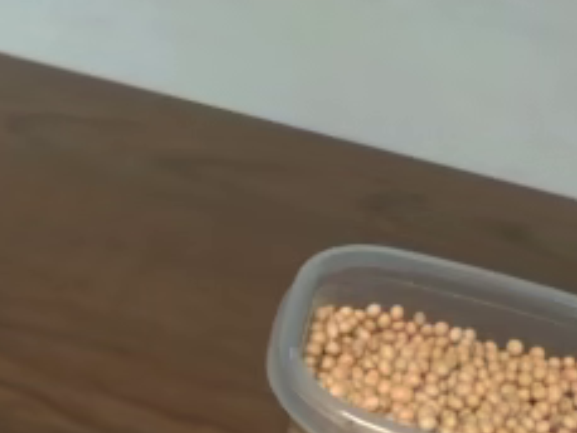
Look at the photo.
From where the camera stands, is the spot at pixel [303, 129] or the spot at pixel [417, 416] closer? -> the spot at pixel [417, 416]
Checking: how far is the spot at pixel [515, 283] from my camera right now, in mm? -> 344 mm
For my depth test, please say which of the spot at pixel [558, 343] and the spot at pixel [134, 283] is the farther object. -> the spot at pixel [134, 283]
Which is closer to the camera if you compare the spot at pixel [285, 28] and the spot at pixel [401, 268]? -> the spot at pixel [401, 268]
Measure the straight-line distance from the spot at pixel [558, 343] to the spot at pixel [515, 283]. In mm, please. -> 31 mm
